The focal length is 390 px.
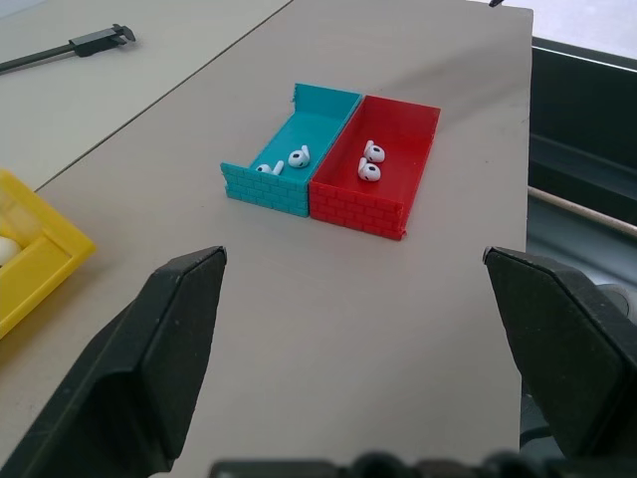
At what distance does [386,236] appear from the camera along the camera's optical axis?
280mm

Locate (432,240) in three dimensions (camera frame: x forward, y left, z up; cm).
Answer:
(27.9, -8.0, 0.1)

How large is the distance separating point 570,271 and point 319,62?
0.470 metres

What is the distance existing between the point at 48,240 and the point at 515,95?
45.3 centimetres

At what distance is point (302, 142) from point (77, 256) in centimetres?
20.9

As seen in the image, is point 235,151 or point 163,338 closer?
point 163,338

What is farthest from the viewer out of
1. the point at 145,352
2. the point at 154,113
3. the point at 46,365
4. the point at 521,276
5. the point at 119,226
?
the point at 154,113

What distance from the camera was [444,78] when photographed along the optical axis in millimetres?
452

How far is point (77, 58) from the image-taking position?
1.602 feet

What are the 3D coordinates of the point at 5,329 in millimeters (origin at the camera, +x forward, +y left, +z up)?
(220, 180, -50)

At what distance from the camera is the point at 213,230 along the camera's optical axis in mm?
289

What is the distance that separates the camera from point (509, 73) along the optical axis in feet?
1.503

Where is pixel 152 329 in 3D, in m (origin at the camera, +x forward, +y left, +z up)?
(0.064, 0.028, -0.015)

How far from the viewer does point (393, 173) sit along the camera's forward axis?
33.1 centimetres

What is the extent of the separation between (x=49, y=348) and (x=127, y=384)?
21.2cm

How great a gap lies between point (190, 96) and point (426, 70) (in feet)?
0.910

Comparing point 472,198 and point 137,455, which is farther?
point 472,198

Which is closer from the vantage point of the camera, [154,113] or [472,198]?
[472,198]

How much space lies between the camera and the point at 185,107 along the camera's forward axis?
1.362 feet

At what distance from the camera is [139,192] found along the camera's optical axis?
320 millimetres

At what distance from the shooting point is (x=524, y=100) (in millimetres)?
415

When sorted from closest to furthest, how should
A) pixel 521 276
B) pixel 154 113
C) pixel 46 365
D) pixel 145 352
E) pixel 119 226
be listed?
1. pixel 145 352
2. pixel 521 276
3. pixel 46 365
4. pixel 119 226
5. pixel 154 113

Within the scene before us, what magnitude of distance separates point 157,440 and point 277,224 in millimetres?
229
